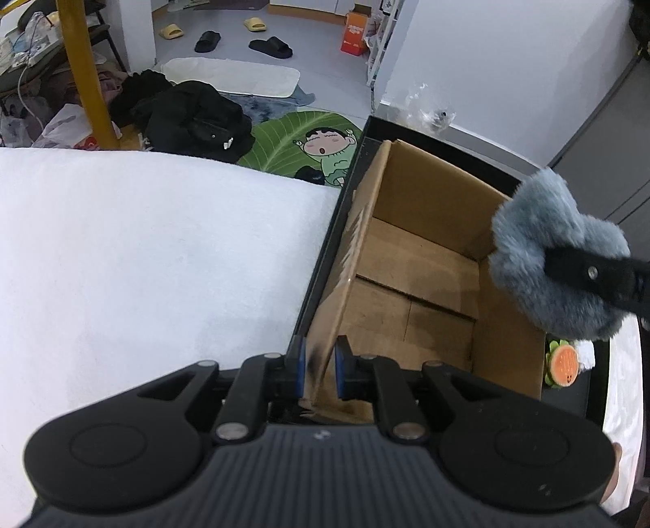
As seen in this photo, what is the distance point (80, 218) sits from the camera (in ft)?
0.749

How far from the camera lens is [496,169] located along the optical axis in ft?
1.016

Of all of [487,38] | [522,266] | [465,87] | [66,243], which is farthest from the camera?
[465,87]

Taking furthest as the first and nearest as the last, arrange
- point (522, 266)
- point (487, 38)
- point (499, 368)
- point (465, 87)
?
1. point (465, 87)
2. point (487, 38)
3. point (499, 368)
4. point (522, 266)

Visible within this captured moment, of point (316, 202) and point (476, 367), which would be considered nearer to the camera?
point (476, 367)

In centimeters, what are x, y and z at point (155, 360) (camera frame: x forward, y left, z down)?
(19.8, 12.7, 6.9)

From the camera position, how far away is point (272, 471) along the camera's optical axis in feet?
0.154

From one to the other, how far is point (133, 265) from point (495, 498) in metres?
0.274

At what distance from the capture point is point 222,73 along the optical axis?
1.037 metres

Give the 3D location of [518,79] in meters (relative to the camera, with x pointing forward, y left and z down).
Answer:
(0.763, -0.730, -0.706)

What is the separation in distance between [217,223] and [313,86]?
110.2 centimetres

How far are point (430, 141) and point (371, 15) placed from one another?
1.425 m

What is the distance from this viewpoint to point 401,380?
3.35 inches

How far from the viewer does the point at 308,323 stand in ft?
0.692

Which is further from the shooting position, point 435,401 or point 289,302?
point 289,302

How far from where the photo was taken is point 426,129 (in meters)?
0.943

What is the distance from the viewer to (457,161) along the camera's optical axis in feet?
1.055

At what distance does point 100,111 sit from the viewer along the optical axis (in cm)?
59.0

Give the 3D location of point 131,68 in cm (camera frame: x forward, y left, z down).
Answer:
(87.5, 81.2, -86.3)

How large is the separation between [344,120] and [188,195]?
91.9 cm

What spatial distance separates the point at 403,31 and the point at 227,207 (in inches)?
38.58

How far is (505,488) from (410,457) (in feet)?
0.070

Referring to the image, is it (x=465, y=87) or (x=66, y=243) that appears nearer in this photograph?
(x=66, y=243)
